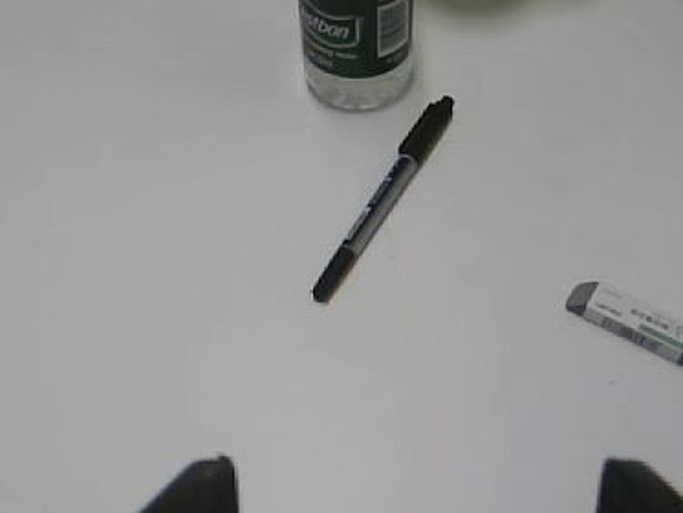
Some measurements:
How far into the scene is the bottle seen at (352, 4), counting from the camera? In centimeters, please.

42.3 centimeters

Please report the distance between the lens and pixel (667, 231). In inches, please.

16.8 inches

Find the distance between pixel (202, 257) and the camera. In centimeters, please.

42.7 centimeters

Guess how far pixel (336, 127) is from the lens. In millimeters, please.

475 millimeters

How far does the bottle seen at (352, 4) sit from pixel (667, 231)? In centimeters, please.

18.4 centimeters

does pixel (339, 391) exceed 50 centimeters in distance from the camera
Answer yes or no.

No

